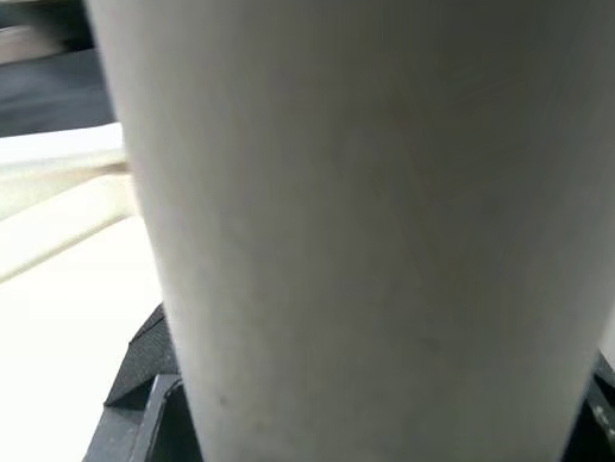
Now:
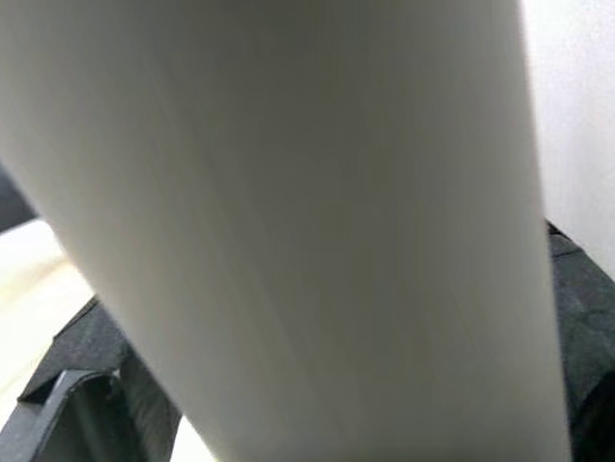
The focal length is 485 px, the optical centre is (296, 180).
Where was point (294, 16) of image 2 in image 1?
out of view
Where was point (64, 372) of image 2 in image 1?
on the gripper
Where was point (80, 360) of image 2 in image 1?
on the gripper
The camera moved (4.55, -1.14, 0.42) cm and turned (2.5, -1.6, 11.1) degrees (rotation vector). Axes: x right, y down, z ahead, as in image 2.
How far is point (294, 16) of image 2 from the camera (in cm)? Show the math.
Match in image 1: out of view, so can't triangulate
Depth ≈ 4.3 cm
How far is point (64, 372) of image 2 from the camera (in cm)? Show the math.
Match in image 1: it moves with the camera, so can't triangulate
Depth ≈ 6.4 cm
